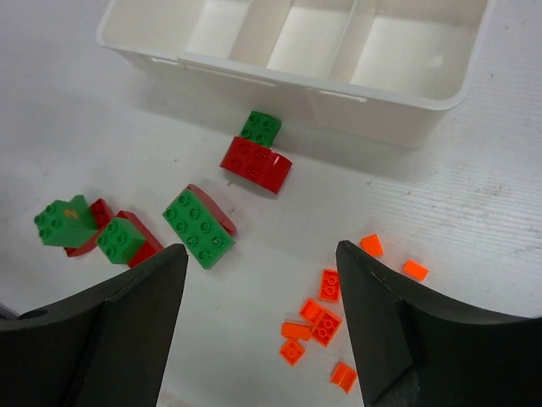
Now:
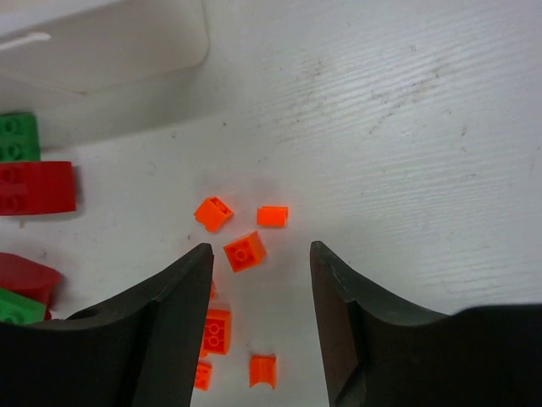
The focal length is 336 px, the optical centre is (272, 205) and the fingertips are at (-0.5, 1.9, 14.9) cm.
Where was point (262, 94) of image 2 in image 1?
[446, 187]
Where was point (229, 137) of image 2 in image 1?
[407, 203]
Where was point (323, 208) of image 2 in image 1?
[453, 285]
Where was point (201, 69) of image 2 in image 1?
[412, 151]
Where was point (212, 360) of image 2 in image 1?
[309, 346]
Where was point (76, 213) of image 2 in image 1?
[274, 196]
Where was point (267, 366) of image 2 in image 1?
[349, 375]
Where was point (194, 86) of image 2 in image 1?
[401, 159]
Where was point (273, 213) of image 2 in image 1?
[418, 268]
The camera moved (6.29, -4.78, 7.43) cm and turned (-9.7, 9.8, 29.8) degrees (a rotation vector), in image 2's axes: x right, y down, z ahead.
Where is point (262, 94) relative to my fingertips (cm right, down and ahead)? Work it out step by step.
Match in image 1: (446, 187)
Lens distortion: small
Corrected for the turn = (446, 187) rotated by (9.7, -9.8, -29.8) degrees = (342, 65)
Parallax in x = 342 - 262 = 80 px
Pixels from centre = 342 - 272 = 70 px
Depth = (focal length * move right - pixels from centre * move ahead) / parallax = (336 * 6.29 - 70 * 7.43) / 80 = (2113.44 - 520.1) / 80 = 1593.34 / 80 = 19.9 cm
Right of the camera = (x - centre x) * depth / focal length = (262 - 272) * 19.9 / 336 = -0.6 cm
Down from the camera = (y - centre y) * depth / focal length = (94 - 205) * 19.9 / 336 = -6.6 cm
From the fingertips = (right, down, depth) - fingertips = (-0.6, -6.6, 19.9) - (-0.5, 1.9, 14.9) = (-0.1, -8.5, 5.0) cm
Would closing now pinch that exact spot? no
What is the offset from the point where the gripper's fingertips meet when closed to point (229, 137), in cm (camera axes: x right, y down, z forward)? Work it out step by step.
Match in image 1: (407, 203)
Lens distortion: small
Corrected for the turn = (407, 203) rotated by (9.7, -9.8, -29.8) degrees = (317, 98)
Parallax in x = 317 - 229 = 88 px
Pixels from centre = 317 - 272 = 45 px
Depth = (focal length * move right - pixels from centre * move ahead) / parallax = (336 * 6.29 - 45 * 7.43) / 88 = (2113.44 - 334.35) / 88 = 1779.09 / 88 = 20.2 cm
Right of the camera = (x - centre x) * depth / focal length = (229 - 272) * 20.2 / 336 = -2.6 cm
Down from the camera = (y - centre y) * depth / focal length = (137 - 205) * 20.2 / 336 = -4.1 cm
From the fingertips = (right, down, depth) - fingertips = (-2.6, -4.1, 20.2) - (-0.5, 1.9, 14.9) = (-2.1, -6.0, 5.3) cm
Would closing now pinch that exact spot? no
